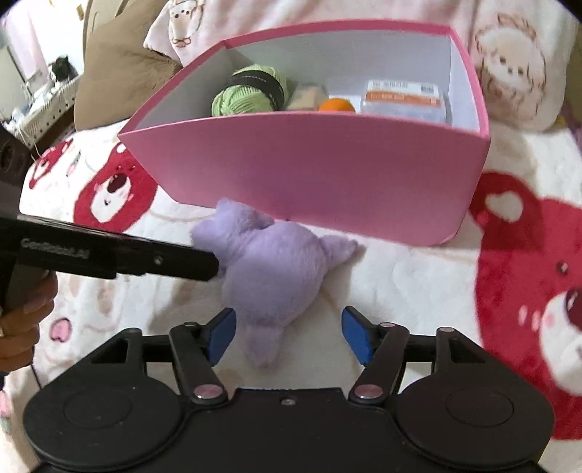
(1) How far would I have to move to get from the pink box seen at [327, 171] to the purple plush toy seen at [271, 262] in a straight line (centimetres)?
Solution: 6.6 cm
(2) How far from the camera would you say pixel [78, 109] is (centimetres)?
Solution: 56.0 cm
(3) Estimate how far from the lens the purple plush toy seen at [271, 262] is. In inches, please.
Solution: 6.7 in
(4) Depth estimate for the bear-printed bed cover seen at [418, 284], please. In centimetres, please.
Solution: 16.9 cm
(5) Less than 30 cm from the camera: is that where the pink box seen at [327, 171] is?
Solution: Yep
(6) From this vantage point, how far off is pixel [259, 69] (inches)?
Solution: 10.4 in
